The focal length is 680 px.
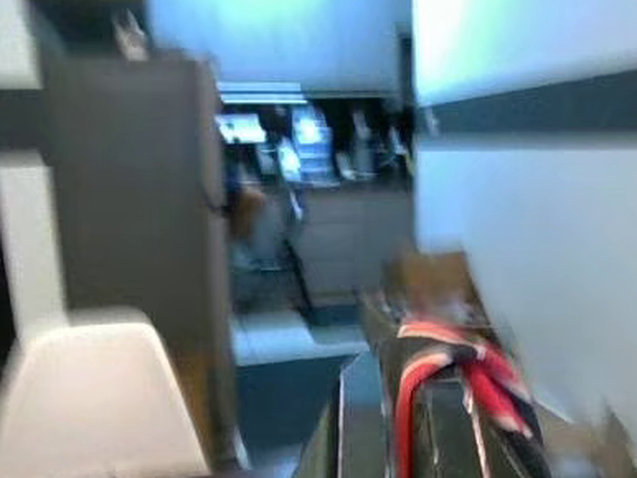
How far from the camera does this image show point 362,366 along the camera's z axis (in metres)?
0.095

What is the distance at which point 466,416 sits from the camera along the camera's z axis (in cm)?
8.2

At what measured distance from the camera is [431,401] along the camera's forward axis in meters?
0.085

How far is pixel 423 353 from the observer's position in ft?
0.328

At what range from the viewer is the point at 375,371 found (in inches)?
3.69

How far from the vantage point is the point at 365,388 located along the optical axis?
0.090 m

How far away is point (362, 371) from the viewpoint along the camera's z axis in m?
0.094

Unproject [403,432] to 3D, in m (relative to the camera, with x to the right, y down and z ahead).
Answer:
(0.011, 0.025, 0.084)

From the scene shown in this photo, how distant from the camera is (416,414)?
86mm

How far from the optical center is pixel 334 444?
0.260ft
